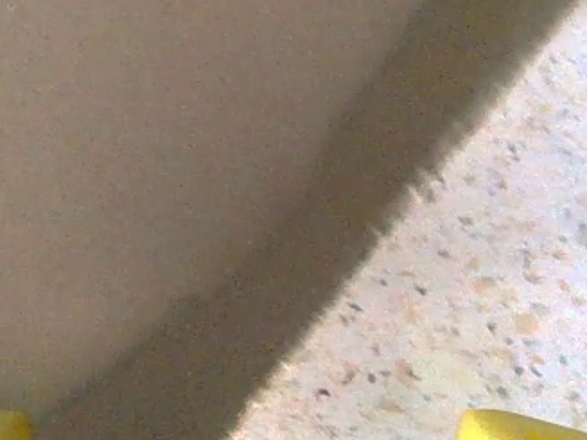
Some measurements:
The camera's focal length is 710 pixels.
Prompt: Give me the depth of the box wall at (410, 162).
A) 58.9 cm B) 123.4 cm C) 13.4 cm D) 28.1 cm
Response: C)

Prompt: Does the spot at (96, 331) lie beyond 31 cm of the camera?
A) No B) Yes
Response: A)

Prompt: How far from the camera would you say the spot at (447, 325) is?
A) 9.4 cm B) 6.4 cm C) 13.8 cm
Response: C)

